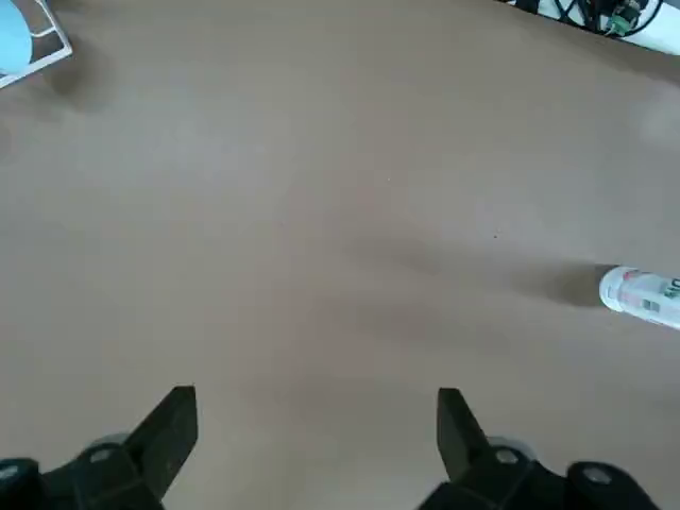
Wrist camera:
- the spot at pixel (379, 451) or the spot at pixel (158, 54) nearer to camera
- The spot at pixel (158, 54).
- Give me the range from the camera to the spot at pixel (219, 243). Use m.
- It's roughly 0.557m from the lens.
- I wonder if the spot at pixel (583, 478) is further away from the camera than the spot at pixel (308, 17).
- nope
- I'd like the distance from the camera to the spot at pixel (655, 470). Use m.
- Maybe 0.663m.
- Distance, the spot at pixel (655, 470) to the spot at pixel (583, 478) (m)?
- 0.788m
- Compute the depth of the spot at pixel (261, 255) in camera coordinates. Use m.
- It's 0.563m away.
